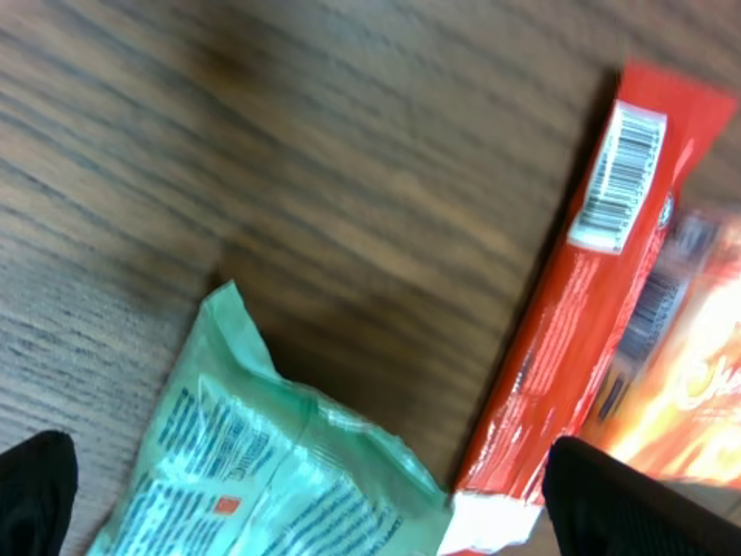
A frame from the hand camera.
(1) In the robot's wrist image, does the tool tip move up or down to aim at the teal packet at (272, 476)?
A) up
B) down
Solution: B)
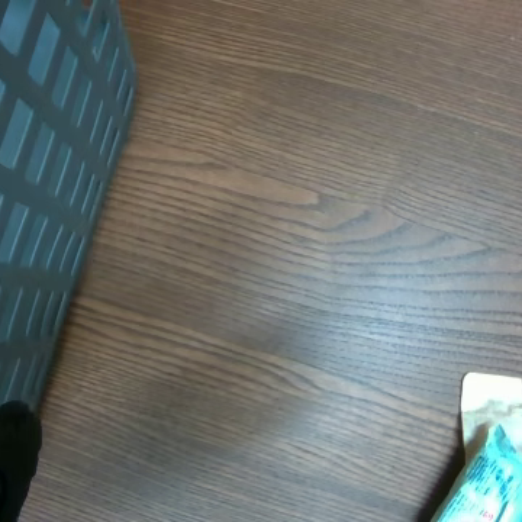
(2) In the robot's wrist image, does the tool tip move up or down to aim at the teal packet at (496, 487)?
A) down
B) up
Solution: A)
